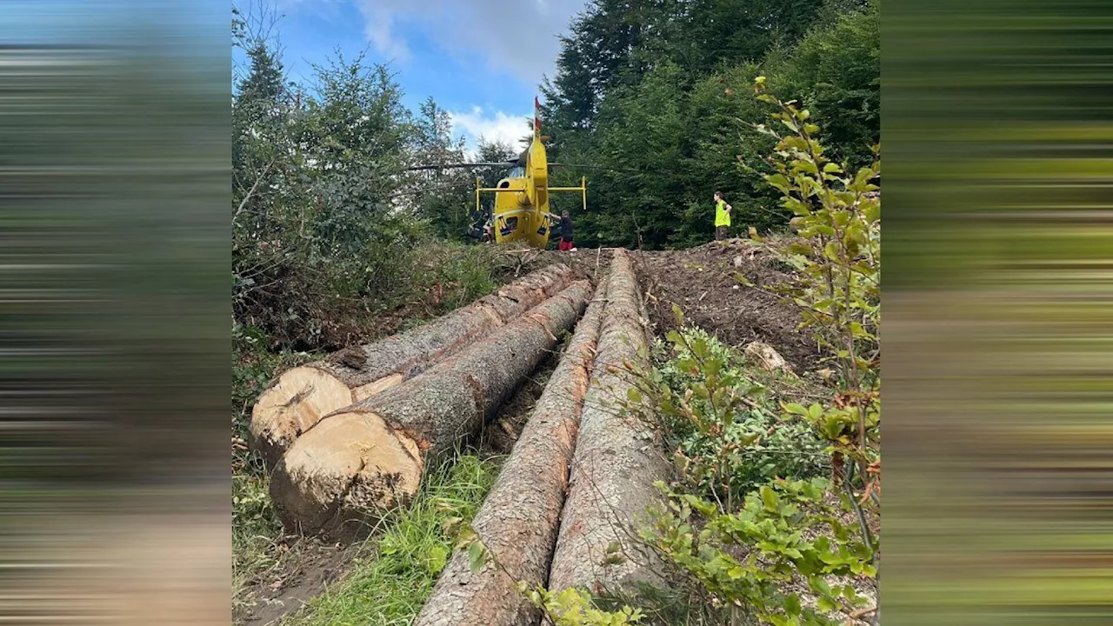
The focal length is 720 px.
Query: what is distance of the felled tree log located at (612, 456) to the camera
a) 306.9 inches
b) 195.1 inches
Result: b)
